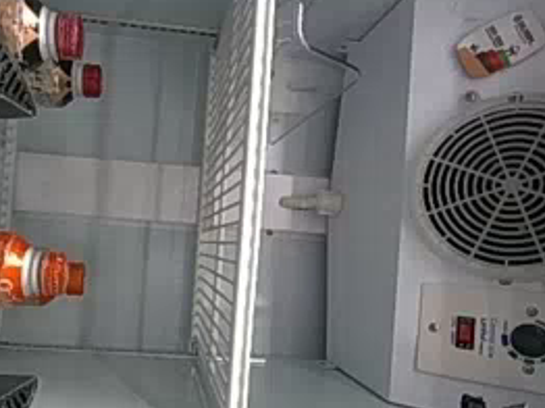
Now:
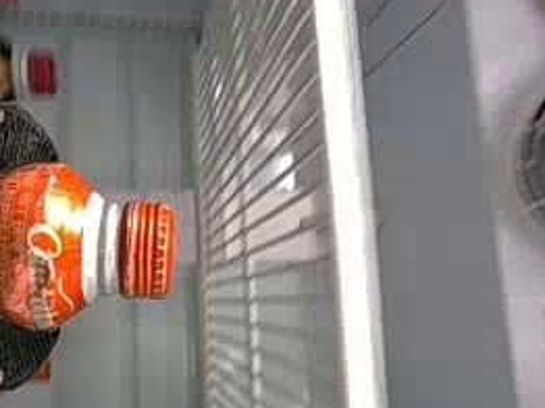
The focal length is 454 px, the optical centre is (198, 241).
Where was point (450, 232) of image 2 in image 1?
[377, 223]
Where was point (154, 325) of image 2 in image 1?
[162, 263]
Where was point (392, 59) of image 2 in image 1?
[366, 78]
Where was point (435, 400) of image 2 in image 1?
[353, 343]
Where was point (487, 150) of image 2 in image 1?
[405, 169]
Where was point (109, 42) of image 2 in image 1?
[145, 40]
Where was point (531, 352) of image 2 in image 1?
[406, 314]
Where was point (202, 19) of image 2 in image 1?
[220, 30]
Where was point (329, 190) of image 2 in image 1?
[240, 207]
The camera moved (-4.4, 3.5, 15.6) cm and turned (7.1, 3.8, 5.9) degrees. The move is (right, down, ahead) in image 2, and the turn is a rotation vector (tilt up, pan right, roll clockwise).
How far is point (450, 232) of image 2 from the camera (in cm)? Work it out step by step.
In image 1: (377, 223)
Lens distortion: small
Corrected for the turn = (377, 223) rotated by (-7.1, -3.8, -5.9) degrees = (343, 263)
Parallax in x = 343 - 450 = -107 px
Pixels from centre = 343 - 198 = 145 px
Depth = (focal length · move right - pixels from centre · move ahead) / parallax = (454 · (-4.4) - 145 · 15.6) / (-107) = (-1997.6 - 2262) / (-107) = -4259.6 / (-107) = 39.8 cm
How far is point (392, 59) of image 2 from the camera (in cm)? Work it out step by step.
In image 1: (366, 78)
Lens distortion: small
Corrected for the turn = (366, 78) rotated by (-7.1, -3.8, -5.9) degrees = (313, 128)
Parallax in x = 313 - 392 = -79 px
Pixels from centre = 313 - 198 = 115 px
Depth = (focal length · move right - pixels from centre · move ahead) / parallax = (454 · (-4.4) - 115 · 15.6) / (-79) = (-1997.6 - 1794) / (-79) = -3791.6 / (-79) = 48.0 cm
